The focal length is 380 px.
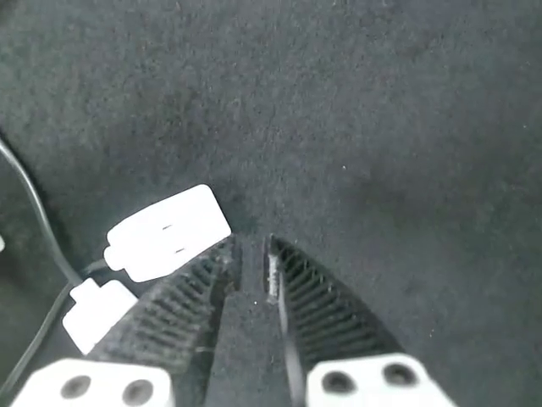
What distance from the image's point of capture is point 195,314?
9.6 cm

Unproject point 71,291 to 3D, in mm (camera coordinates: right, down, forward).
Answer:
(-95, 46, 189)

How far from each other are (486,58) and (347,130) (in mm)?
69

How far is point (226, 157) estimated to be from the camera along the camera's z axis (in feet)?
0.594

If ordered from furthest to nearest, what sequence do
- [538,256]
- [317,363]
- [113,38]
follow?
[538,256]
[113,38]
[317,363]

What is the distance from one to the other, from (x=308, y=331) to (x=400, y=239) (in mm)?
114

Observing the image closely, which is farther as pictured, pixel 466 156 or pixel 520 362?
pixel 520 362

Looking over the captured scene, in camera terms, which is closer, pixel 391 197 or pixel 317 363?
pixel 317 363

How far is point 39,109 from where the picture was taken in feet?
0.577

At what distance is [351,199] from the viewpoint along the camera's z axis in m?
0.186

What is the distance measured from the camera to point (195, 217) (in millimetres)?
167

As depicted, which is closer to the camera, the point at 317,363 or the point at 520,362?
the point at 317,363

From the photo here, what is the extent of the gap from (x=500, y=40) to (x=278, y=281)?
0.492 ft

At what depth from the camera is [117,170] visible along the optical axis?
182 millimetres

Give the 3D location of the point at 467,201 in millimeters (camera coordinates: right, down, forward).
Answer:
(97, 2, 187)

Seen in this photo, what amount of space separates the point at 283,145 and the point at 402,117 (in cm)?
5.7

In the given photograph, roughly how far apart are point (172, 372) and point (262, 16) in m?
0.148

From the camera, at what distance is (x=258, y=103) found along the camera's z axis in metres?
0.177

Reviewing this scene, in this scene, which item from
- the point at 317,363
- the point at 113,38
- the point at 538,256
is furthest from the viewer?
the point at 538,256

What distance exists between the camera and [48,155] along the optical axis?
0.180 meters

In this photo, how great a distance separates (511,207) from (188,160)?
15.7 cm

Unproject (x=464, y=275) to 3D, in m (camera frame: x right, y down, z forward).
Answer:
(0.100, 0.039, 0.194)

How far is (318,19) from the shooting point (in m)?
0.170
